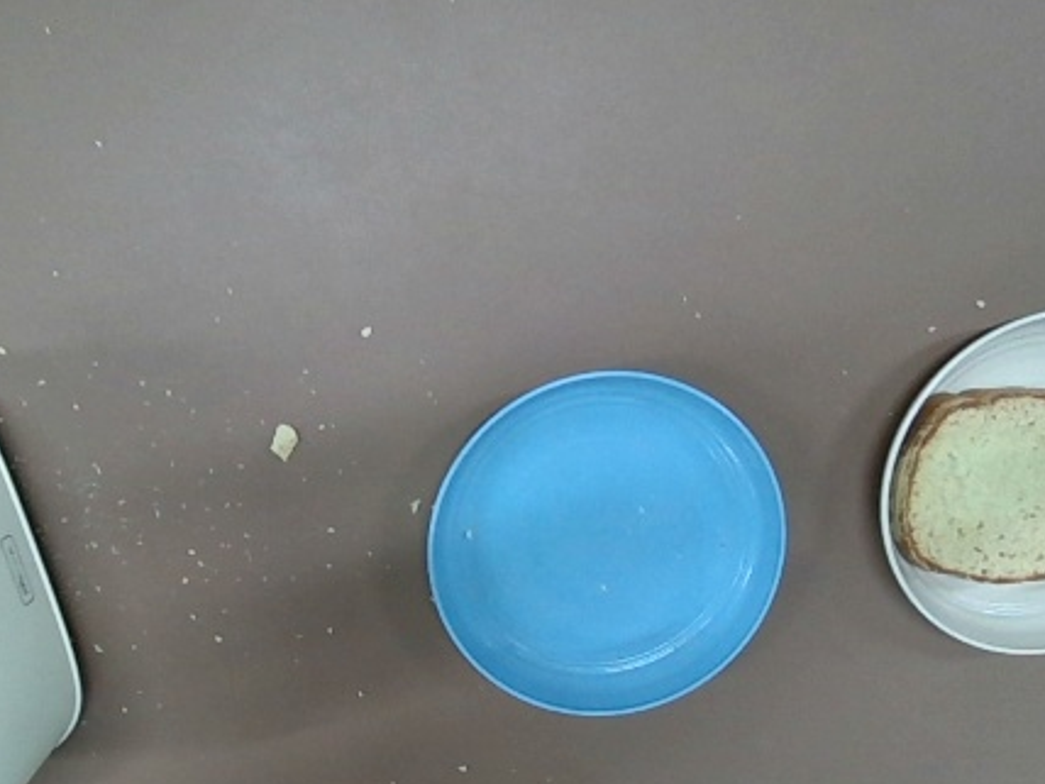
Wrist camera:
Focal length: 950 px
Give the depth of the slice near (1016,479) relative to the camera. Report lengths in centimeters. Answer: 53.1 centimeters
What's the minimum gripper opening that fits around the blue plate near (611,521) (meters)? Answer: 0.198 meters
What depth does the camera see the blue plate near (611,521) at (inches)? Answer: 21.1 inches
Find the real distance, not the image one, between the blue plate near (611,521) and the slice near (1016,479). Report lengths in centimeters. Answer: 23.0 centimeters
